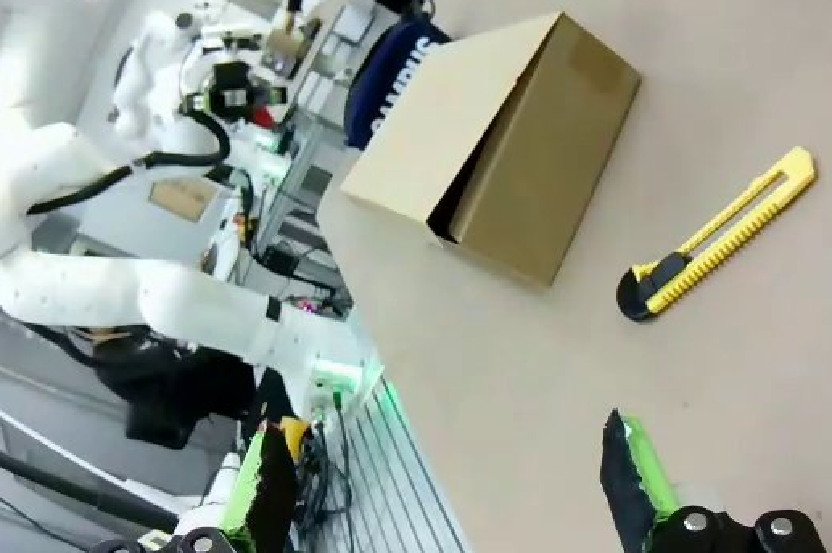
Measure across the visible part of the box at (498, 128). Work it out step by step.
Real size: about 18.5 cm
Opposite edges: (443, 242), (555, 14)
Apparent size = sqrt((555 - 443)^2 + (242 - 14)^2) = 254 px
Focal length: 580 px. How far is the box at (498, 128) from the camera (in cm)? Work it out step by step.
Depth = focal length * real size / apparent size = 580 * 18.5 / 254 = 42.2 cm
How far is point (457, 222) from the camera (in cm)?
40.7
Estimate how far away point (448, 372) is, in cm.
50.7
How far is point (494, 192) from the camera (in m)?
0.402
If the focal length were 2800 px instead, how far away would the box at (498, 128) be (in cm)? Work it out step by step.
Depth = focal length * real size / apparent size = 2800 * 18.5 / 254 = 203.9 cm
